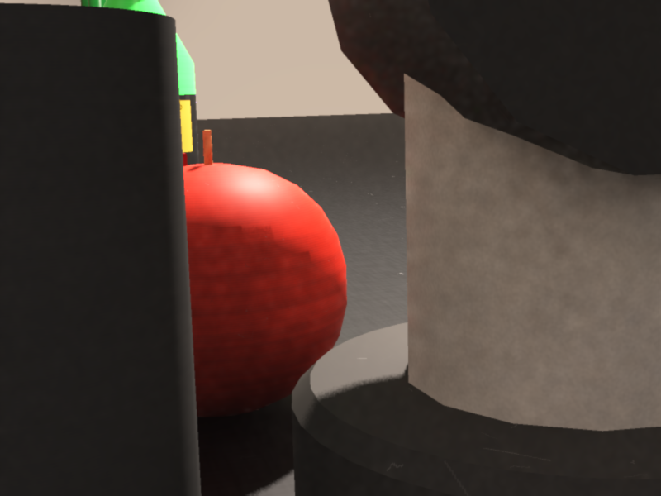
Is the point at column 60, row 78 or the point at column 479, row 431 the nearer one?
The point at column 60, row 78.
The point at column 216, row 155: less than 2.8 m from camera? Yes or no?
Yes.
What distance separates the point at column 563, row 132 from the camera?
0.134 m.
